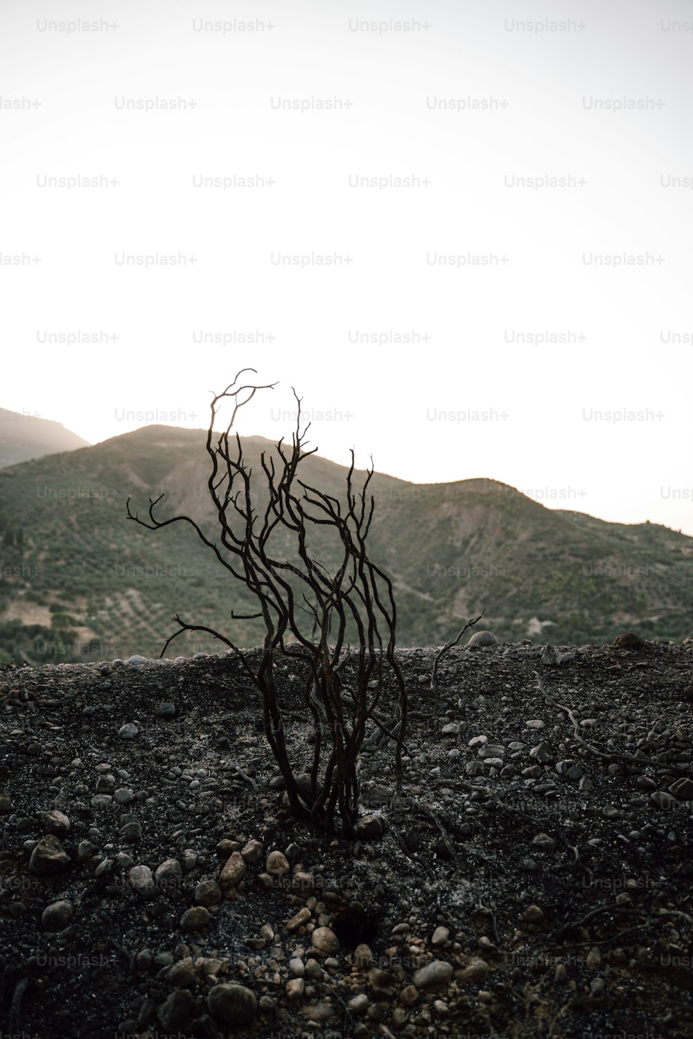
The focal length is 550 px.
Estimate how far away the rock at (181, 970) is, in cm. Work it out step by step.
Opposite edges: (185, 957), (185, 988)
Actual size ≈ 10.6 cm
Apparent size = 988 - 957 = 31 px
Distance from the camera = focal length × actual size / apparent size = 550 × 10.6 / 31 = 188.1 cm
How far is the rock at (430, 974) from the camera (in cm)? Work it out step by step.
Opposite edges: (412, 979), (453, 969)
Actual size ≈ 14.9 cm
Apparent size = √((453 - 412)² + (979 - 969)²) = 42 px
Distance from the camera = focal length × actual size / apparent size = 550 × 14.9 / 42 = 195.1 cm
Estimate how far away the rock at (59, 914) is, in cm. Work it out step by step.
Opposite edges: (41, 915), (73, 915)
Actual size ≈ 12.4 cm
Apparent size = 73 - 41 = 32 px
Distance from the camera = focal length × actual size / apparent size = 550 × 12.4 / 32 = 213.1 cm
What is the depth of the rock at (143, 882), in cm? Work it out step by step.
Opposite edges: (142, 864), (142, 896)
Actual size ≈ 13.3 cm
Apparent size = 896 - 864 = 32 px
Distance from the camera = focal length × actual size / apparent size = 550 × 13.3 / 32 = 228.6 cm
